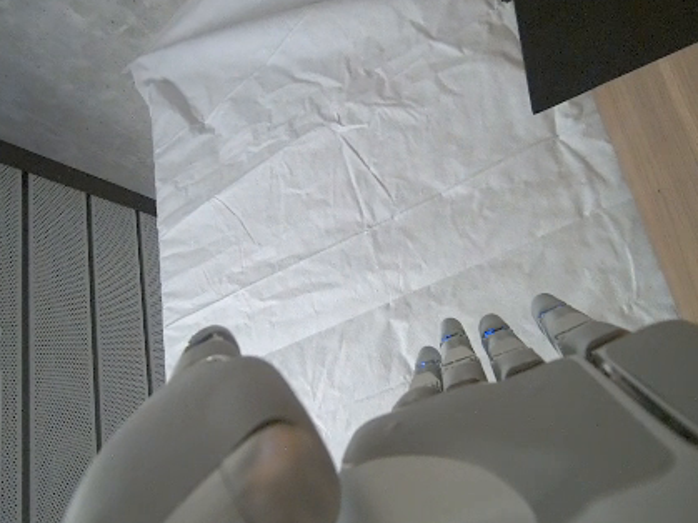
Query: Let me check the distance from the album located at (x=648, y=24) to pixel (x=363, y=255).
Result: 17.3 inches
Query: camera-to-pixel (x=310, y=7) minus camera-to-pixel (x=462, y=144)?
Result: 7.0 inches
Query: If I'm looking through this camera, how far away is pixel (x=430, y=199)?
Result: 22.4 inches
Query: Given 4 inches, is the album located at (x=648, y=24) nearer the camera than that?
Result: no
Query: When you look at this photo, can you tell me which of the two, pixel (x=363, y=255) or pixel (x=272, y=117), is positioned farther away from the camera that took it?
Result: pixel (x=272, y=117)
